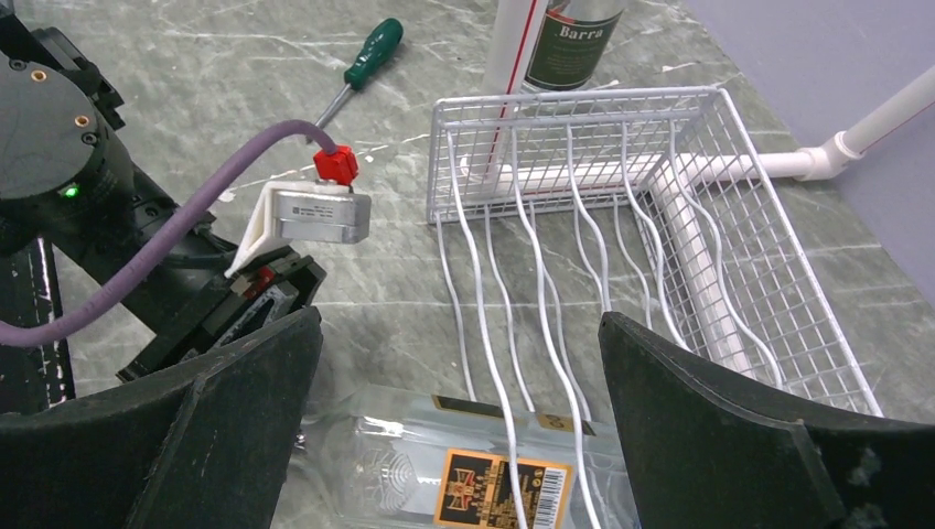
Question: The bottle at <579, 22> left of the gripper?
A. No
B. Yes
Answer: A

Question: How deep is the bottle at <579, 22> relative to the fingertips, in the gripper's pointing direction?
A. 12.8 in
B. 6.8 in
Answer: A

